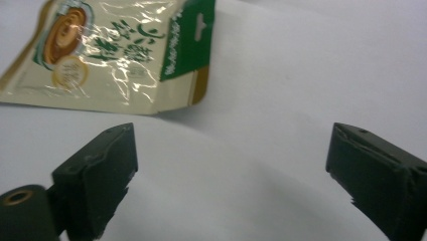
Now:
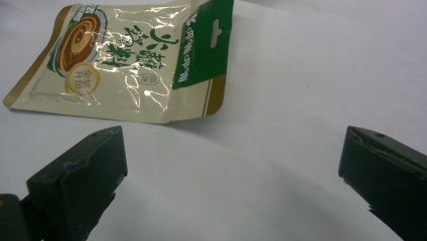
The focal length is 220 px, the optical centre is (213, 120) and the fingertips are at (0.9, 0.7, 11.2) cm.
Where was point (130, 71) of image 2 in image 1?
[118, 65]
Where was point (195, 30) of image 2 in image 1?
[181, 25]
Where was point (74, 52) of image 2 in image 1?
[60, 46]
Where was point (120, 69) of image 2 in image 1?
[108, 63]
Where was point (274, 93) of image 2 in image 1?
[256, 85]
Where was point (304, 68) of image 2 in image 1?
[284, 62]
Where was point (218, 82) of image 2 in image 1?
[201, 74]
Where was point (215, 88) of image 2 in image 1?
[199, 80]
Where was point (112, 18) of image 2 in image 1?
[98, 12]
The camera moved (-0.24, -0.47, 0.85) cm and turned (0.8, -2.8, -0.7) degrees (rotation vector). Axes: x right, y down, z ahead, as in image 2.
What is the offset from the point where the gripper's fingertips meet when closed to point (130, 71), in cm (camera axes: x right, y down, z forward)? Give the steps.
In image 1: (118, 65)
Lens distortion: small
Corrected for the turn = (118, 65) rotated by (-0.8, 2.8, 0.7) degrees = (131, 68)
Disparity in y = 68 − 71 = -3 px, too small to triangulate
Depth ≈ 16.8 cm
Right of the camera = (x − centre x) × depth / focal length = (130 − 213) × 16.8 / 220 = -6.3 cm
Down from the camera = (y − centre y) × depth / focal length = (71 − 120) × 16.8 / 220 = -3.7 cm
From the fingertips = (right, down, depth) − fingertips = (-6.3, -3.7, 16.8) − (0.9, 0.7, 11.2) = (-7.2, -4.4, 5.6) cm
Between the fingers? no
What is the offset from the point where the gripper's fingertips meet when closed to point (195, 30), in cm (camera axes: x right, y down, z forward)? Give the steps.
In image 1: (181, 25)
Lens distortion: small
Corrected for the turn = (181, 25) rotated by (-0.8, 2.8, 0.7) degrees = (193, 29)
Disparity in x = 193 − 195 = -2 px, too small to triangulate
Depth ≈ 16.6 cm
Right of the camera = (x − centre x) × depth / focal length = (195 − 213) × 16.6 / 220 = -1.4 cm
Down from the camera = (y − centre y) × depth / focal length = (30 − 120) × 16.6 / 220 = -6.8 cm
From the fingertips = (right, down, depth) − fingertips = (-1.4, -6.8, 16.6) − (0.9, 0.7, 11.2) = (-2.3, -7.5, 5.4) cm
Between the fingers? no
